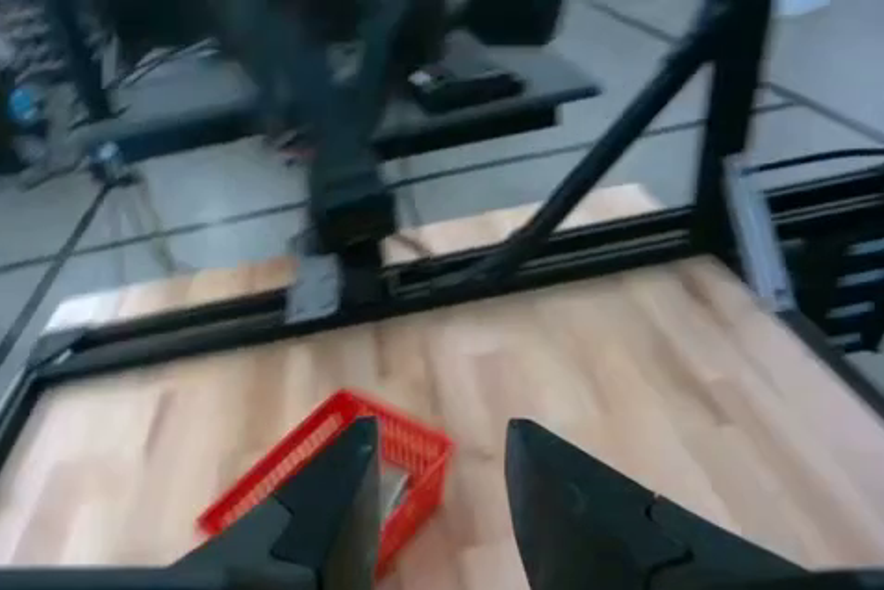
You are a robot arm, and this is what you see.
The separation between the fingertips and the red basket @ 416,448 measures 0.35 m.
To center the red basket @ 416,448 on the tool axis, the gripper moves 0.01 m right and 0.17 m down.
